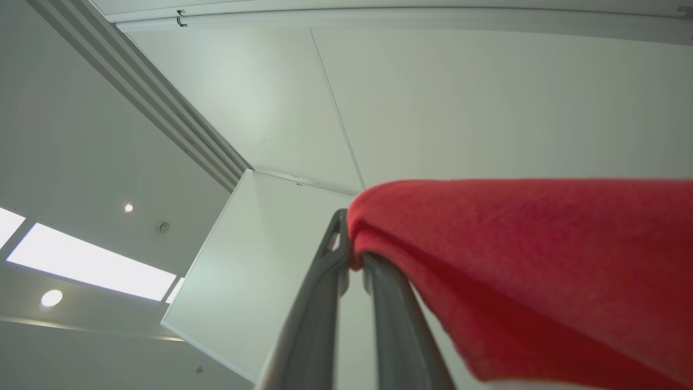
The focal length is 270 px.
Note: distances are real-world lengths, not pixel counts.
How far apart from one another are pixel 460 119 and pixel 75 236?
2325 mm

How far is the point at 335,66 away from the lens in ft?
2.259

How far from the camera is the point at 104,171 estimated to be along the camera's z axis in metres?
1.682

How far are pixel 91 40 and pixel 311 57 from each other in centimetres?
155.2

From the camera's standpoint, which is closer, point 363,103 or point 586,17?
point 586,17

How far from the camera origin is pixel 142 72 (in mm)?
1654

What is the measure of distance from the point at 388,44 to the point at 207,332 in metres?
1.421

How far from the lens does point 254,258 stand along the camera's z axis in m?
1.346

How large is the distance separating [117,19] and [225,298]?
3.953 ft

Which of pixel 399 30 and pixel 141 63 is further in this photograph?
pixel 141 63

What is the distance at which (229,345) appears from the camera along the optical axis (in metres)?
1.212

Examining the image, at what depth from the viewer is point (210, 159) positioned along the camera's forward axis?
228.9 cm

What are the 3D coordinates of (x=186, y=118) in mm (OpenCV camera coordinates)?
(-1191, -557, 1977)

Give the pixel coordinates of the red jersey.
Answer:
(541,244)

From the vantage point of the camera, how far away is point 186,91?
3.604 ft

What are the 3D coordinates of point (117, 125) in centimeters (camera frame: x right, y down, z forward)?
(-145.2, -43.3, 165.4)

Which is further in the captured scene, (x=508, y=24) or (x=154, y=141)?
(x=154, y=141)

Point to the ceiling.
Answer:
(433, 81)

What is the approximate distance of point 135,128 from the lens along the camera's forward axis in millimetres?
1751
